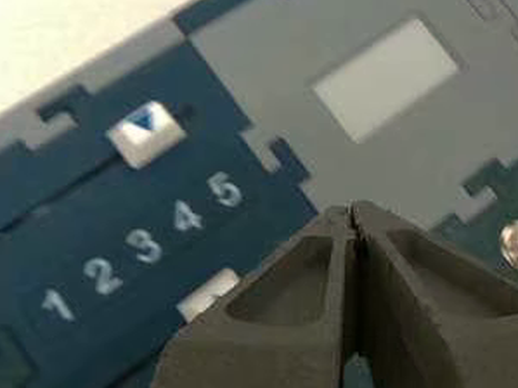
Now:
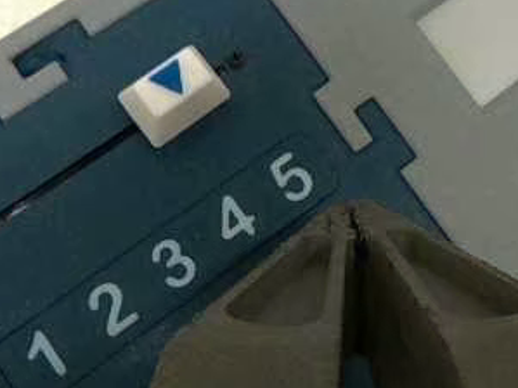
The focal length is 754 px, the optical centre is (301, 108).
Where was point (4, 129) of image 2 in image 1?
[31, 156]
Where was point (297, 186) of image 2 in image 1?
[227, 195]
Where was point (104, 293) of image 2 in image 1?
[97, 265]
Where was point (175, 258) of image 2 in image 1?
[145, 242]
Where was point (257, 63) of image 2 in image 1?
[202, 113]
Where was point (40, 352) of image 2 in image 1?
[53, 304]
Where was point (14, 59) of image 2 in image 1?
[37, 110]
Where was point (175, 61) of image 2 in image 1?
[146, 109]
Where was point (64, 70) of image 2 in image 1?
[72, 117]
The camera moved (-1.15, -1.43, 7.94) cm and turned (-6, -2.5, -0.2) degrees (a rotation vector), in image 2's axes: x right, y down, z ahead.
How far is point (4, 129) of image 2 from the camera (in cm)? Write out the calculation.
In image 1: (31, 156)
Lens distortion: small
Without the rotation = (31, 156) rotated by (6, 2.5, 0.2) degrees = (68, 76)
Disparity in x = 68 - 4 = 64 px
Pixels from centre = 68 - 301 = -233 px
Depth = (focal length * move right - pixels from centre * move ahead) / disparity = (754 * (-1.15) - (-233) * 7.94) / 64 = (-867.1 - (-1850.02)) / 64 = 982.92 / 64 = 15.4 cm
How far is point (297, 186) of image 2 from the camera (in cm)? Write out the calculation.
In image 1: (227, 195)
Lens distortion: small
Without the rotation = (227, 195) rotated by (6, 2.5, 0.2) degrees = (260, 115)
Disparity in y = 115 - 186 = -71 px
Pixels from centre = 115 - 108 = 7 px
Depth = (focal length * move down - pixels from centre * move ahead) / disparity = (754 * (-1.43) - 7 * 7.94) / (-71) = (-1078.22 - 55.58) / (-71) = -1133.8 / (-71) = 16.0 cm
